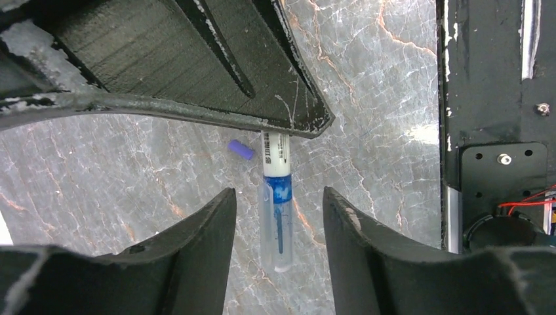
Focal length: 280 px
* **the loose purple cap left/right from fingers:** 45 millimetres to the left
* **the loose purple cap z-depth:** 338 millimetres
